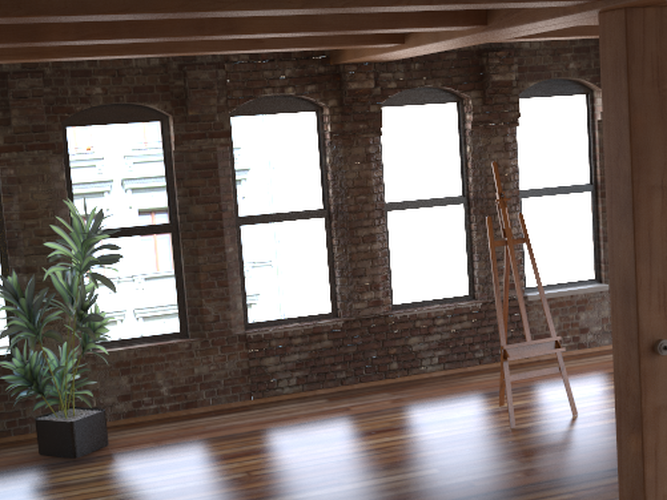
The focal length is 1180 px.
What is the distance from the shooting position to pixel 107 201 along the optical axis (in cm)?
1066

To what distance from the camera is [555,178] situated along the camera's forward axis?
1208 centimetres

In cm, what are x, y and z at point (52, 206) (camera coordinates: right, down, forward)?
(-241, -37, 1034)

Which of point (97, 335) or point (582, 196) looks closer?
point (97, 335)

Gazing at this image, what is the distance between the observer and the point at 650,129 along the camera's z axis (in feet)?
21.7

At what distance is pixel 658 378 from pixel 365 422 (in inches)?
147

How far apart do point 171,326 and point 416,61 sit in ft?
11.1

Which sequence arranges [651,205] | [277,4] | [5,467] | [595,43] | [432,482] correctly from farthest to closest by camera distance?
[595,43]
[5,467]
[432,482]
[651,205]
[277,4]

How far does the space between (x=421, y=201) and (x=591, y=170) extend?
1.96 metres

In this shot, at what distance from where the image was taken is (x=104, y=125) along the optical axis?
10598 millimetres

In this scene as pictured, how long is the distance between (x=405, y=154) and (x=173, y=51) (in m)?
3.47

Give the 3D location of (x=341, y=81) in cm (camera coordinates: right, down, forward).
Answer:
(8, -156, 1099)

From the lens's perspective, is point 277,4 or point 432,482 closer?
point 277,4

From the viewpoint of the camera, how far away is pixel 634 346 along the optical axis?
22.1ft

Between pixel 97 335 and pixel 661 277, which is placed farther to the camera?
pixel 97 335

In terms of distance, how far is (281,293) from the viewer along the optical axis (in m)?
11.2

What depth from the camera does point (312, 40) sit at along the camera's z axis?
897cm

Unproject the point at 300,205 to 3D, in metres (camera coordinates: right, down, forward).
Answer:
(-0.31, -0.42, 11.23)

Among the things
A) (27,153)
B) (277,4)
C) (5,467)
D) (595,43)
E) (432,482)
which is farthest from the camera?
(595,43)

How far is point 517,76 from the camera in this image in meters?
11.6

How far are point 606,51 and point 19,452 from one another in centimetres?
601

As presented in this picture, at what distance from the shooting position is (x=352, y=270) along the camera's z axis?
11.3 meters

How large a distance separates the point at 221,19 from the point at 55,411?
4.23 metres
